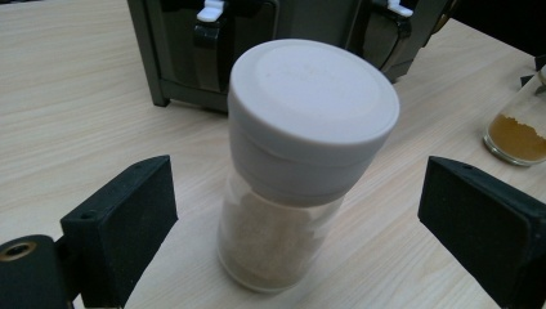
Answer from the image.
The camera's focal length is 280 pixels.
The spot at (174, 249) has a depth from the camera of 0.187 m.
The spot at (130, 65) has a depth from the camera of 0.318 m.
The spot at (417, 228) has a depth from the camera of 0.224 m.
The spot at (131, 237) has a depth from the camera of 0.073 m.
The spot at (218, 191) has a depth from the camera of 0.222 m.
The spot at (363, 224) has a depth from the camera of 0.220 m.
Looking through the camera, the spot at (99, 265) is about 0.063 m away.
